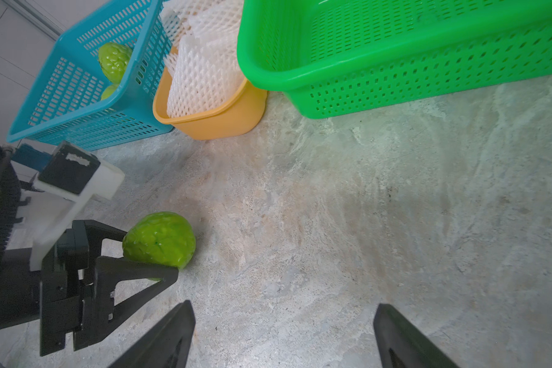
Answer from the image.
The lateral and vertical move bringing the gripper in line with the green basket seen at 348,55 is 47 millimetres to the right and 106 millimetres up.
For the fingers to line up with the fruit seen at 160,242, the hand should shift 141 millimetres to the left.
The approach-axis offset between the TCP and the green basket seen at 348,55 is 118 millimetres.
